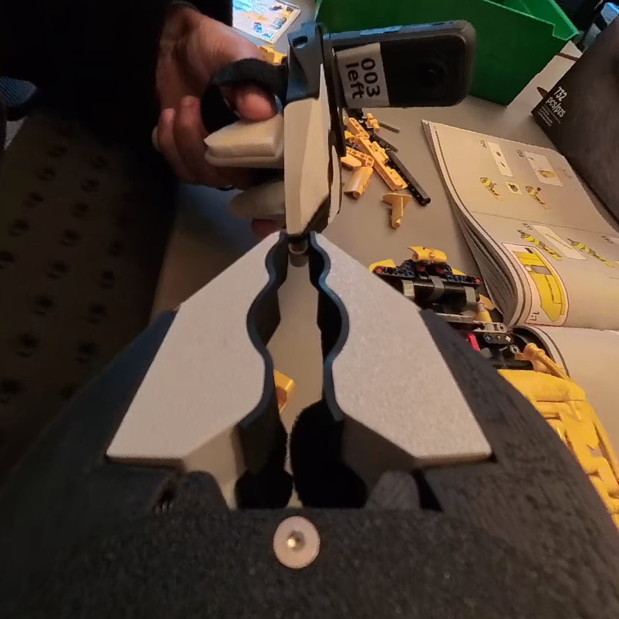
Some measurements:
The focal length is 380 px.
What's the distance to the point at 63,433 from the camera position (meters)? Answer: 0.069 m
What's the distance to the point at 101,550 from the camera position (meters)? Answer: 0.051 m
Work out how far the point at 578,150 is from the camera's viewpoint. Measure in meters. Answer: 0.454 m
how far past the point at 236,102 is the point at 381,168, depth-wise
Measure in meters. Answer: 0.178 m
